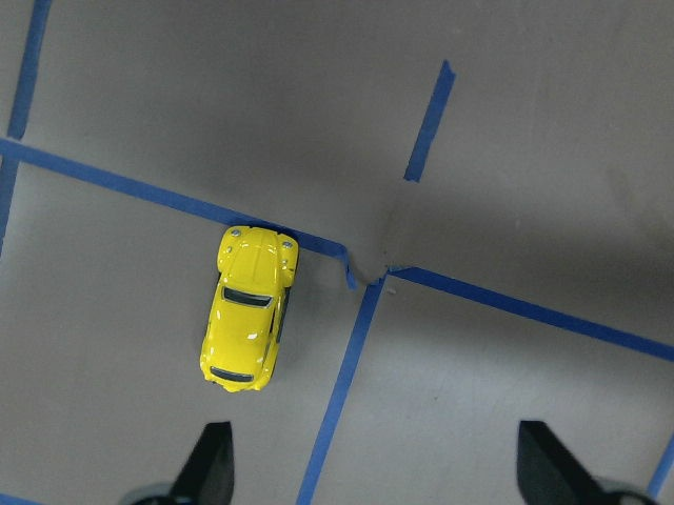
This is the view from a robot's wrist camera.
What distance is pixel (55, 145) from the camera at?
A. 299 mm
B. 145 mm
A. 299 mm

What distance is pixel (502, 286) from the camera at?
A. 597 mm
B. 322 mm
B. 322 mm

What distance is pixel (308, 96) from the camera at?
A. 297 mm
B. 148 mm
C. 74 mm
A. 297 mm

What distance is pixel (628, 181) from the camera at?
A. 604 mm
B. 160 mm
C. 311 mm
C. 311 mm

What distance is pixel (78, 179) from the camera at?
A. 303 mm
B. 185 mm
A. 303 mm

